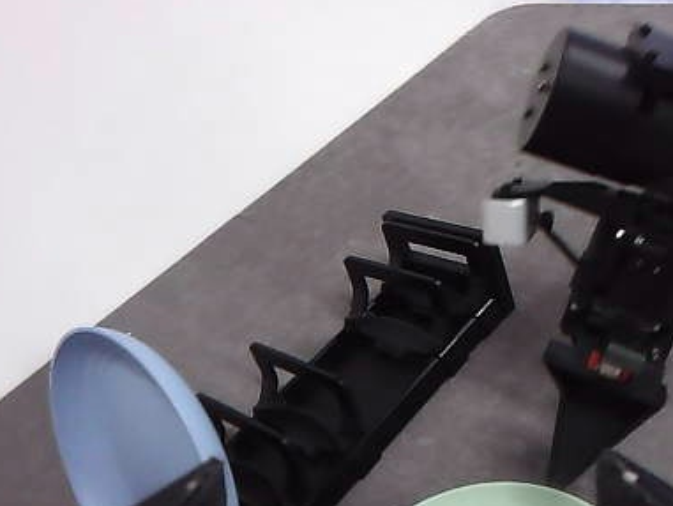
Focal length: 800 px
Can you tell how far the blue plate @ (126, 434) is from the camera? Reply in plain English. Answer: Somewhere near 557 millimeters.
What depth does the camera see the black plate rack @ (366, 354) at? Reply in plain English. Answer: Its depth is about 672 millimeters.
Which one is more distant from the lens: the spot at (656, 11) or the spot at (301, 411)? Reply in plain English. Answer: I'd go with the spot at (656, 11).
Find the real distance, not the image one, between the spot at (559, 128) and the black plate rack @ (366, 354). Reply in plain English. Answer: They're about 338 millimeters apart.
